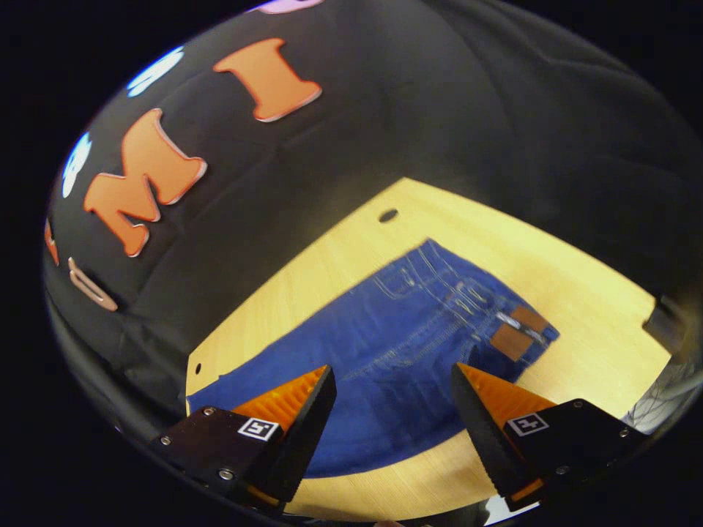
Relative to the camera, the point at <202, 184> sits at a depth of 44.4 centimeters.
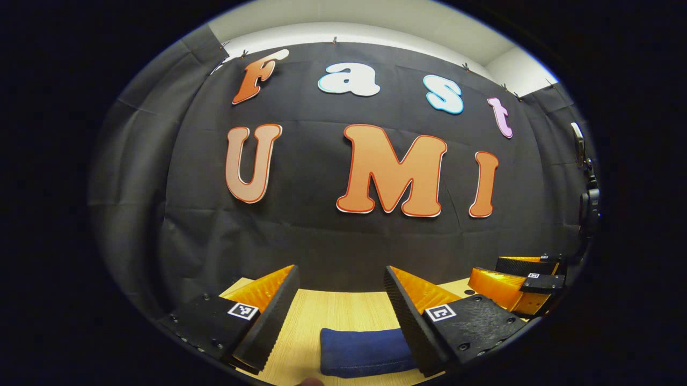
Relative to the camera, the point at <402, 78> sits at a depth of 50.8 centimeters.
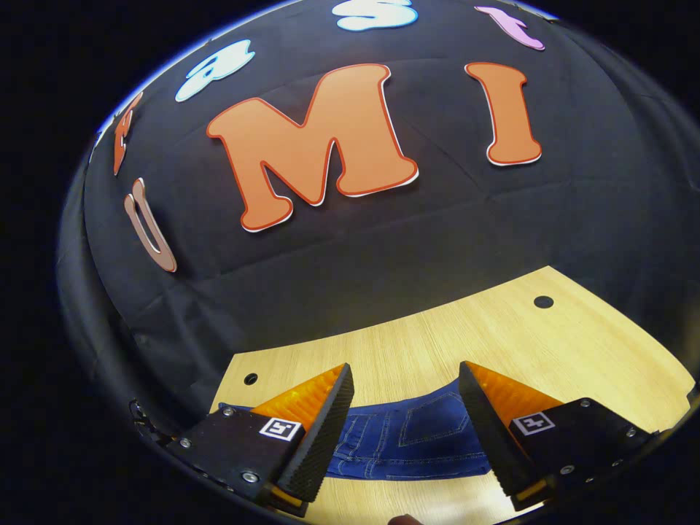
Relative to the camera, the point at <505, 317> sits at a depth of 46.6 centimeters.
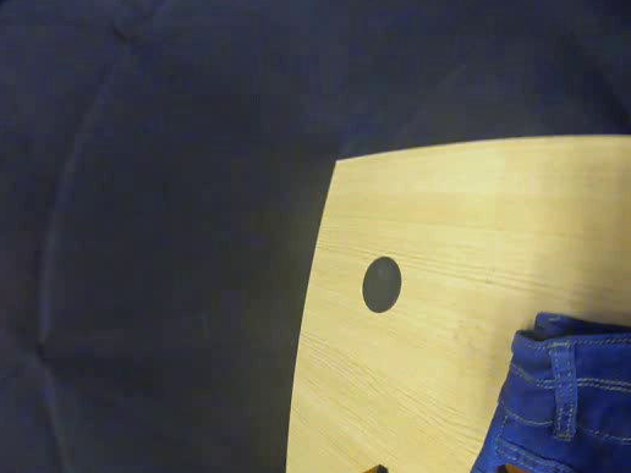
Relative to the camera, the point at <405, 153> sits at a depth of 40.1 centimeters.
